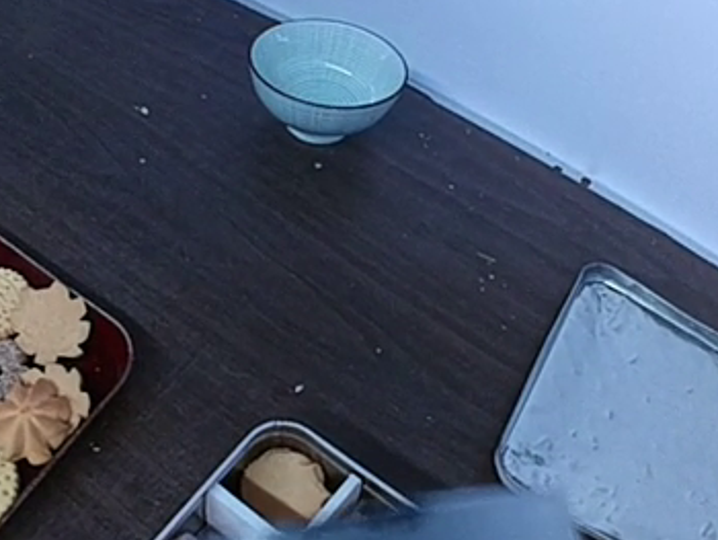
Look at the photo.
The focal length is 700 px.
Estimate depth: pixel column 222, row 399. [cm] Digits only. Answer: 35.9
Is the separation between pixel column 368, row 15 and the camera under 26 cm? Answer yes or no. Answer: no
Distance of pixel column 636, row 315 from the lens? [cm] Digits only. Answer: 44.8
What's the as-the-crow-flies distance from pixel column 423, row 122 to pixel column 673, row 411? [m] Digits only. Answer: 0.291
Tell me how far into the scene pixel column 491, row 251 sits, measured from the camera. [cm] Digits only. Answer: 46.6
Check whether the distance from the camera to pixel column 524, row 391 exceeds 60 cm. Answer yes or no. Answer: no
